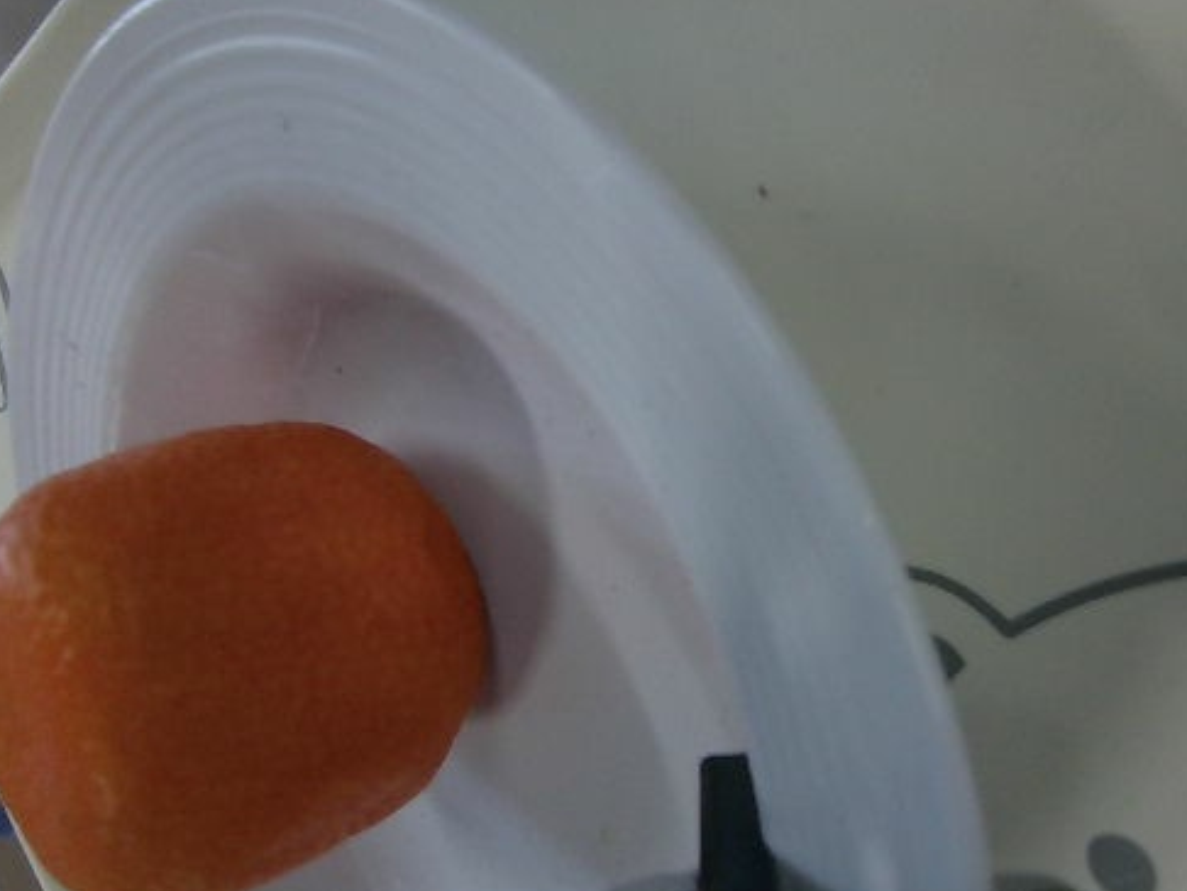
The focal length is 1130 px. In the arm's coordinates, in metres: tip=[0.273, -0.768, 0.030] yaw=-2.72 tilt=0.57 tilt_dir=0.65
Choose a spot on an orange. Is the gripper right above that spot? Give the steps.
Orange: pixel (223, 628)
Where the gripper would land: (849, 767)
Gap right in the image: about -0.058 m
Gap up in the image: about 0.037 m
Image right, in the arm's axes = (cos(yaw), sin(yaw)) = (cos(-2.72), sin(-2.72)) = (-0.912, -0.409)
Image up, in the arm's axes = (-sin(yaw), cos(yaw)) = (0.409, -0.912)
Move = gap right * image right + gap up * image up = -0.058 * (-0.912, -0.409) + 0.037 * (0.409, -0.912) = (0.068, -0.010) m
Goal = tip + move = (0.273, -0.768) + (0.068, -0.010) = (0.341, -0.778) m
Distance to move = sqrt(0.068^2 + (-0.010)^2) = 0.069 m
Lined up (within 0.02 m)? 0.069 >= 0.02, so no
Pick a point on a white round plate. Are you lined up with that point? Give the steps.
White round plate: pixel (311, 206)
Where the gripper would land: (849, 767)
Gap right in the image: about -0.061 m
Gap up in the image: about 0.089 m
Image right, in the arm's axes = (cos(yaw), sin(yaw)) = (cos(-2.72), sin(-2.72)) = (-0.912, -0.409)
Image up, in the arm's axes = (-sin(yaw), cos(yaw)) = (0.409, -0.912)
Move = gap right * image right + gap up * image up = -0.061 * (-0.912, -0.409) + 0.089 * (0.409, -0.912) = (0.092, -0.056) m
Goal = tip + move = (0.273, -0.768) + (0.092, -0.056) = (0.365, -0.824) m
Distance to move = sqrt(0.092^2 + (-0.056)^2) = 0.108 m
Lined up (within 0.02 m)? 0.108 >= 0.02, so no
